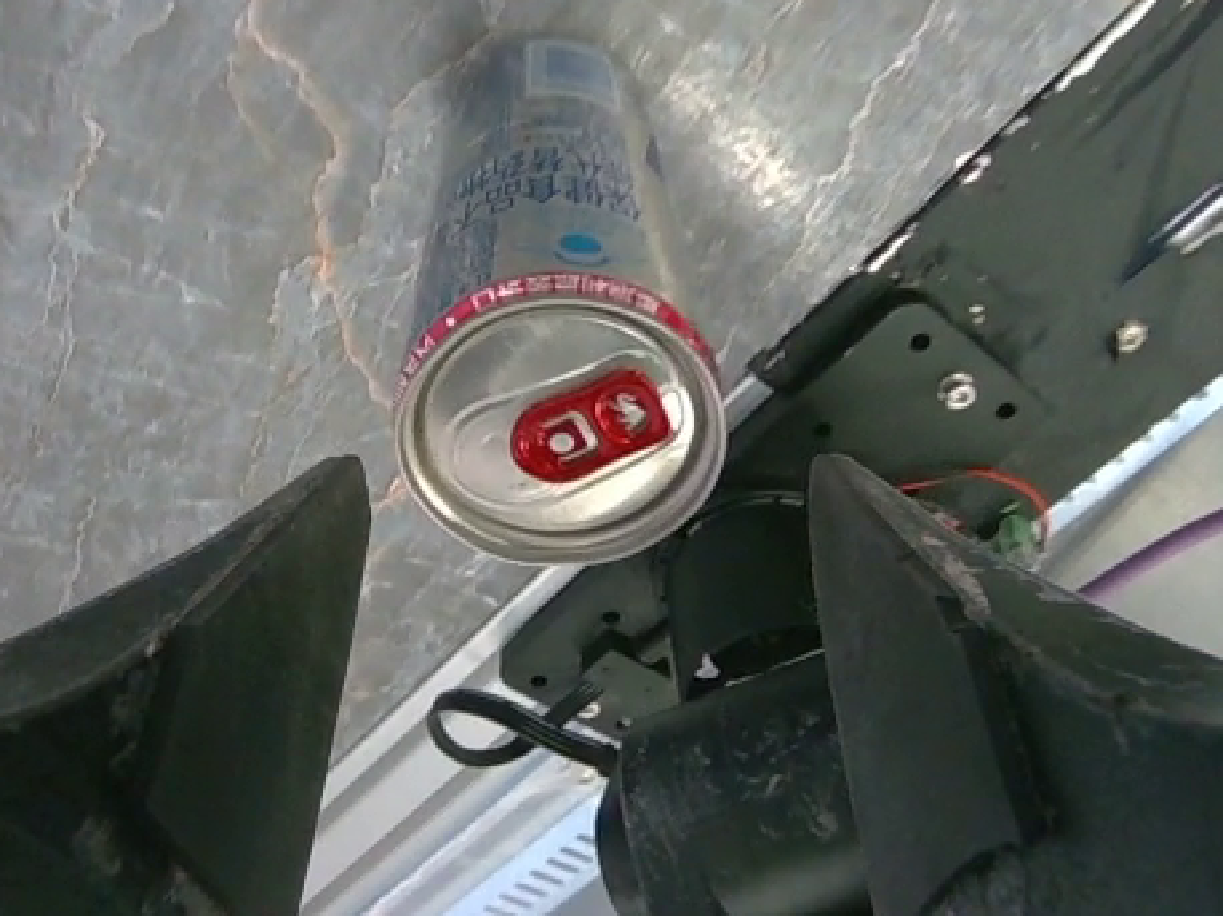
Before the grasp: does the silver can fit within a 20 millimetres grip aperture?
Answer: no
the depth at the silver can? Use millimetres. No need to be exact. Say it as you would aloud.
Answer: one hundred fifty-five millimetres
